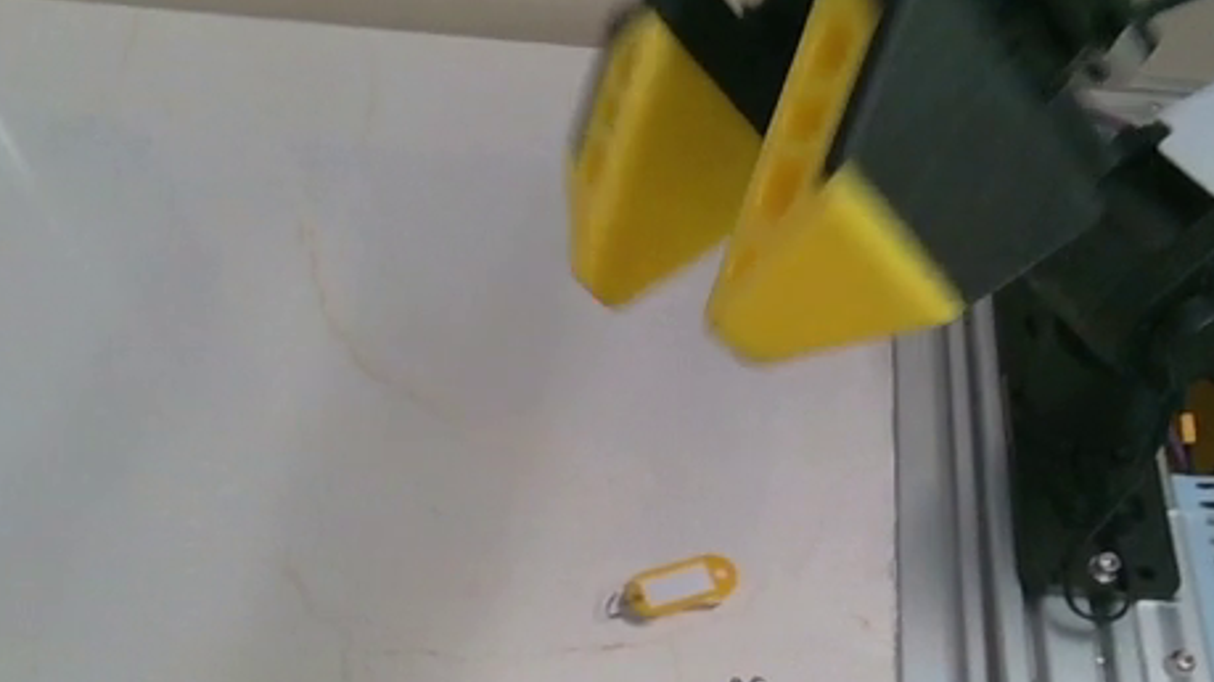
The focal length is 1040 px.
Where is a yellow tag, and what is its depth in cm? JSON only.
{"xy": [699, 580], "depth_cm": 45.1}
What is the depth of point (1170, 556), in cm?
46.4
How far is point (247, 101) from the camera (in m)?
0.636
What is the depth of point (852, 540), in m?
0.471
